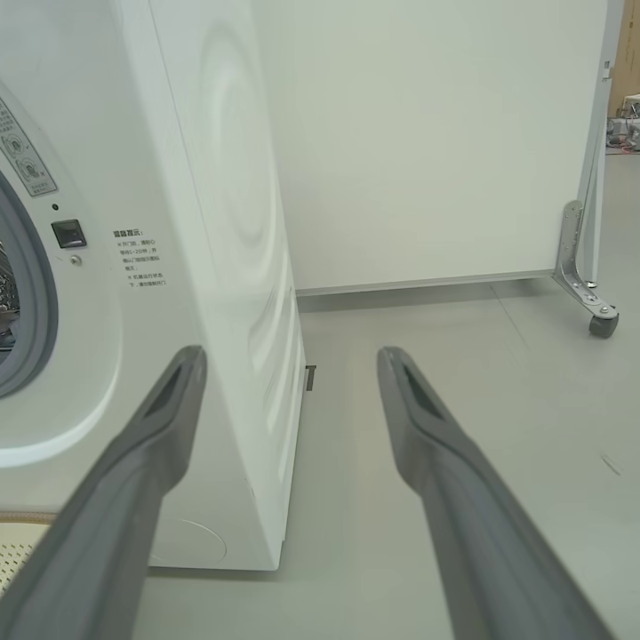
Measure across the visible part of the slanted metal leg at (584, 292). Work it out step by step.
Actual size ≈ 24.2 cm
Endpoints: (562, 223), (599, 336)
Size in pixels = √((599 − 562)² + (336 − 223)²) = 119 px
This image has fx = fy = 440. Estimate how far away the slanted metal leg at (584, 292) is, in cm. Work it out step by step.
Depth = focal length × actual size ÷ size in pixels = 440 × 24.2 ÷ 119 = 89.5 cm
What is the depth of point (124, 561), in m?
0.07
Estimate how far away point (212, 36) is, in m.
0.40
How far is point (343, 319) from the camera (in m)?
1.08
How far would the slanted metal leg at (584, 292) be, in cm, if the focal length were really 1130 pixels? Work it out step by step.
Depth = focal length × actual size ÷ size in pixels = 1130 × 24.2 ÷ 119 = 229.8 cm
